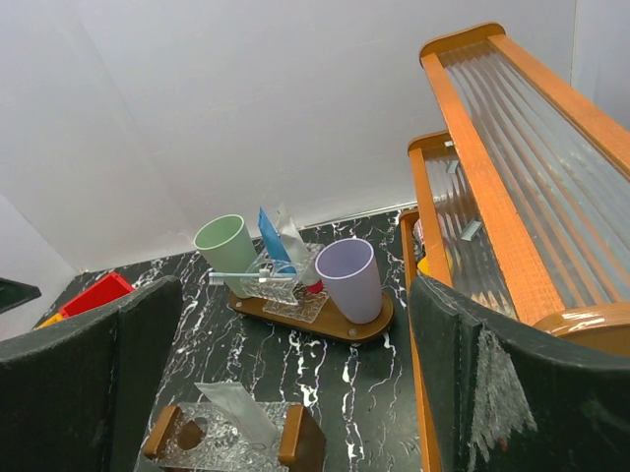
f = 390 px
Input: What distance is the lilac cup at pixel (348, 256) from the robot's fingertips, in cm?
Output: Roughly 38.8 cm.
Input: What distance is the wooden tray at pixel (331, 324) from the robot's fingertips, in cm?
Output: Roughly 42.8 cm.
